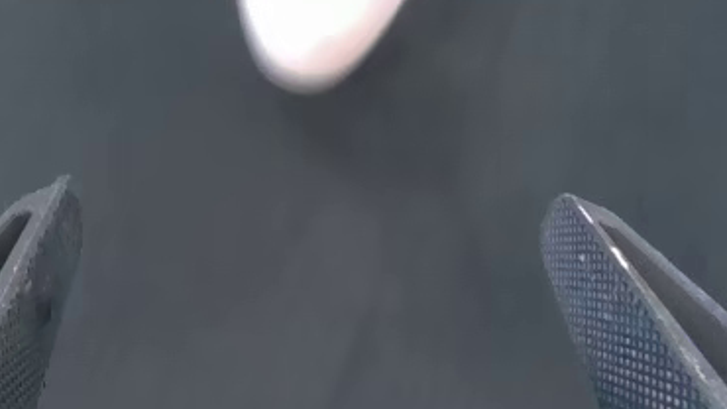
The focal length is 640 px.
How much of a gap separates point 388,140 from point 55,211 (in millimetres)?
217

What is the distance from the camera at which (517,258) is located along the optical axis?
0.309m

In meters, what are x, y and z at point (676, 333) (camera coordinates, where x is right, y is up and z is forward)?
(0.045, -0.019, 0.099)

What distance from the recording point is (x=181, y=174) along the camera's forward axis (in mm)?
289

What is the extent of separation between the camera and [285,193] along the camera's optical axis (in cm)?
29.6

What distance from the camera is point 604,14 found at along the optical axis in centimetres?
35.9

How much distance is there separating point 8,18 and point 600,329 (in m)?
0.301

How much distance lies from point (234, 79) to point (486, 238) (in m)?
0.142

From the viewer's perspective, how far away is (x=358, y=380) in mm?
278

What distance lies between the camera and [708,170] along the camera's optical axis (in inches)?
13.46

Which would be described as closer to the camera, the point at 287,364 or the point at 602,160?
the point at 287,364

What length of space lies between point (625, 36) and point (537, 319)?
15.9 cm

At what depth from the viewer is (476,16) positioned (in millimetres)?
344

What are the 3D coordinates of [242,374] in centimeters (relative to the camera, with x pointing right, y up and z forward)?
(-5.2, -7.3, 26.8)

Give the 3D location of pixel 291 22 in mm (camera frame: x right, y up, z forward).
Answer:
(-29, 72, 256)

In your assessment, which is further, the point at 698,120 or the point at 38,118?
the point at 698,120

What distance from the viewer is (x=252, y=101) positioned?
0.307m

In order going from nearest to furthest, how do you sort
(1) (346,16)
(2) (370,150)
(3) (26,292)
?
(3) (26,292) → (1) (346,16) → (2) (370,150)

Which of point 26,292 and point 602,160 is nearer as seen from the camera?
point 26,292

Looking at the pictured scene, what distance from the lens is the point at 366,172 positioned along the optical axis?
1.007 ft

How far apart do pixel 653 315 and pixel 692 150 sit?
272 millimetres

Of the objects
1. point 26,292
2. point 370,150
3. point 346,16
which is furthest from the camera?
point 370,150
